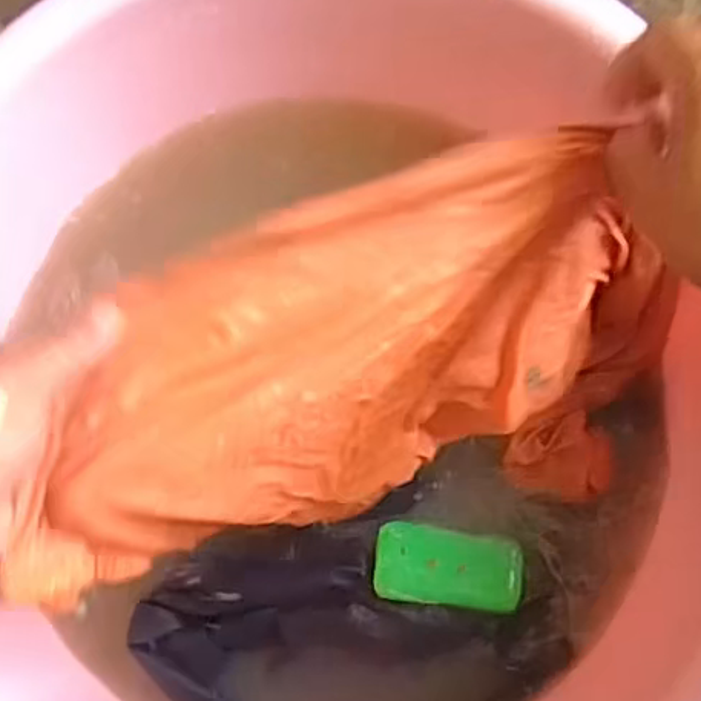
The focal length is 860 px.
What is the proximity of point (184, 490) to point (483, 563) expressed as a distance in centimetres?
27.3

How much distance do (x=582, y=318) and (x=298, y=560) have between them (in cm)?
24.6

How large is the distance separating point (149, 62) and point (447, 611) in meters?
0.411

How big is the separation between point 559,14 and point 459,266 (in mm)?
190

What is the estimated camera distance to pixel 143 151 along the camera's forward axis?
2.111 ft

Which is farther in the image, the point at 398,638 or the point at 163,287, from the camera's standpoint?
the point at 398,638

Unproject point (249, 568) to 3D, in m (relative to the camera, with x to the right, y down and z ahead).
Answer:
(-0.070, 0.152, 0.583)

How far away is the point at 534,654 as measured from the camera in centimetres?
55.9

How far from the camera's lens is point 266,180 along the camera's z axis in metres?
0.677

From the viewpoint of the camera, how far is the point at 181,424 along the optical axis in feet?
1.197

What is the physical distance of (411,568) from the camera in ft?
1.868

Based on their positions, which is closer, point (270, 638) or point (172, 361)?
point (172, 361)

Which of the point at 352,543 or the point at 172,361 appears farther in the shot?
the point at 352,543

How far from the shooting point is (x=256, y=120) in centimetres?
65.3

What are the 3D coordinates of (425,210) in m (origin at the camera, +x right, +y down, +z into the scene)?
(0.032, -0.058, 0.387)

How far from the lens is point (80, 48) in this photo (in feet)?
1.893

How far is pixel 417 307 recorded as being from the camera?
1.291ft

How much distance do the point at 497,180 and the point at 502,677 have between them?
1.109ft

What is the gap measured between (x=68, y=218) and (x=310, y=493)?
0.318 meters

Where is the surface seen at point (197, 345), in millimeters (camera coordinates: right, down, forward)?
(-65, 0, 369)

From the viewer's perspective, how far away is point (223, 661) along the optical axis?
22.90 inches
